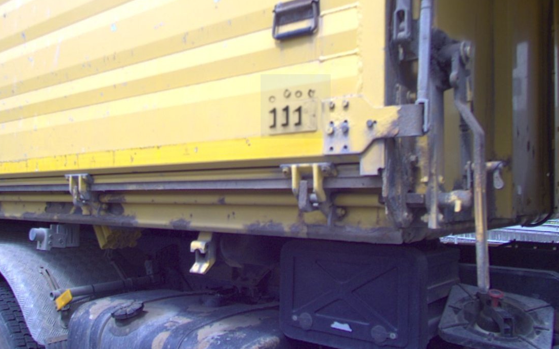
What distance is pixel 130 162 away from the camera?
6.13 feet

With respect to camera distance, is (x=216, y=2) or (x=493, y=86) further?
(x=216, y=2)

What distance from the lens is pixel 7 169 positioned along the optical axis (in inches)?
89.1

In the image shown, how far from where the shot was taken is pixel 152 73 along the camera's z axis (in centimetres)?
186

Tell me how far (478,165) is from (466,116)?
31 cm

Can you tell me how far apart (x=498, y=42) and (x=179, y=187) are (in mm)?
929

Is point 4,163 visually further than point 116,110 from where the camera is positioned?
Yes

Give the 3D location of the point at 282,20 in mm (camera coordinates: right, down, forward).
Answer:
(4, -389, 1355)

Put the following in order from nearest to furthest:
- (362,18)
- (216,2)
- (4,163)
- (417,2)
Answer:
(417,2) → (362,18) → (216,2) → (4,163)

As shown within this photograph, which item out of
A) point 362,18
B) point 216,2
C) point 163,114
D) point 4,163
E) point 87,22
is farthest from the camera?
point 4,163

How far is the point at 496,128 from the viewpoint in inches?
50.1

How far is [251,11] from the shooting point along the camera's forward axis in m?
1.36

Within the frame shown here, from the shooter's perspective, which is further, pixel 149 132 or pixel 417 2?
pixel 149 132

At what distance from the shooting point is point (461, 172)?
107cm

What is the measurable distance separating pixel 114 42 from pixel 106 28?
0.17 ft

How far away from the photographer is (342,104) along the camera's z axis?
1.20 m

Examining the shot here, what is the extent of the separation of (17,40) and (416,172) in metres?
1.54

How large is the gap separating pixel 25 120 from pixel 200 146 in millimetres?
610

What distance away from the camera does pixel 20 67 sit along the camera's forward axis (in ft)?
5.63

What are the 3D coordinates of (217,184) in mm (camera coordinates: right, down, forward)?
(-180, 29, 1459)

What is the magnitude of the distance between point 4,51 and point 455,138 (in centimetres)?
162

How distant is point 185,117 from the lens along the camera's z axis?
5.96 ft

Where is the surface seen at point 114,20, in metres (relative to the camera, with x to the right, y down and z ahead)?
(-0.50, -0.45, 1.51)
